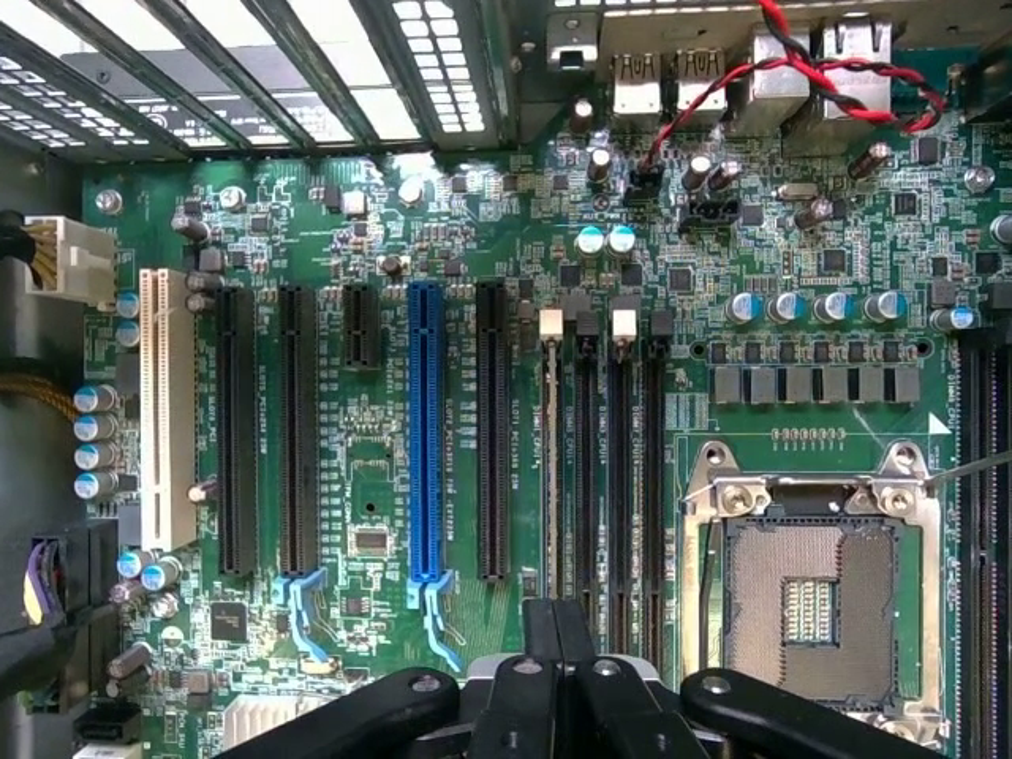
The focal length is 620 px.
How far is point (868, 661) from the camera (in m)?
0.19
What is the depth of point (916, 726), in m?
0.18
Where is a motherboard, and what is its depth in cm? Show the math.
Pixel: (430, 391)
Endpoints: (85, 437), (958, 434)
Apparent size = √((958 - 85)² + (437 - 434)²) = 873 px
Physical size ≈ 26.9 cm
Depth = focal length · physical size / apparent size = 620 · 26.9 / 873 = 19.1 cm
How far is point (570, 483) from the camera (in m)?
0.19
